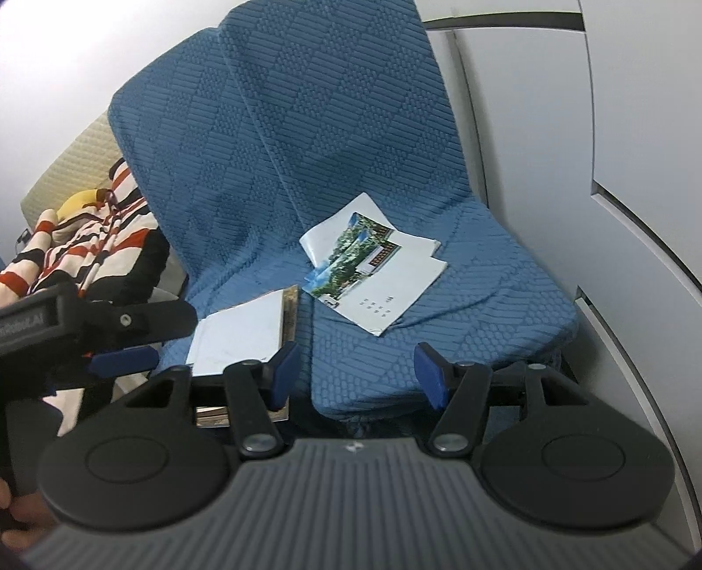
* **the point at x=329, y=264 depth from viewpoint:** 58cm
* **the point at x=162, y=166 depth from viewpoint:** 58cm
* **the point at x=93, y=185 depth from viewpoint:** 133cm
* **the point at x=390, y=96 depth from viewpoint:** 51cm
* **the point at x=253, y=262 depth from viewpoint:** 69cm
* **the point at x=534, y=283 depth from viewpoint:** 41cm
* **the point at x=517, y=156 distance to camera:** 53cm
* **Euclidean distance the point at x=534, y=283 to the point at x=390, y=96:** 38cm
